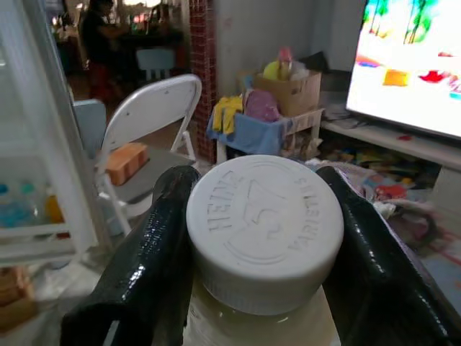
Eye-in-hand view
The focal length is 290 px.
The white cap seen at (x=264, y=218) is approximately 3.5 centimeters in width.
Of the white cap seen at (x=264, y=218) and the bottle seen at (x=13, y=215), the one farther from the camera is the bottle.
